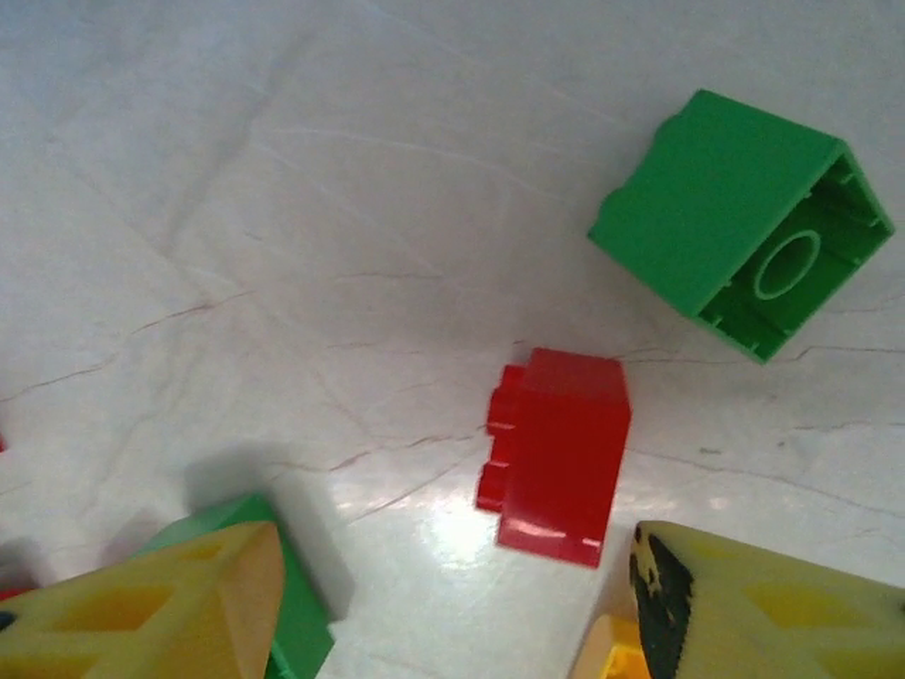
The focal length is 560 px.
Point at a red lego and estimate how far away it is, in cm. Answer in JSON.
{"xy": [556, 456], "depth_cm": 9.8}
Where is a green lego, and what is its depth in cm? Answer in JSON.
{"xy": [736, 219], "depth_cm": 8.4}
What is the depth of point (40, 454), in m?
0.168
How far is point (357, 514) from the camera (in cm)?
14.6
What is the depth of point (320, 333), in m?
0.136
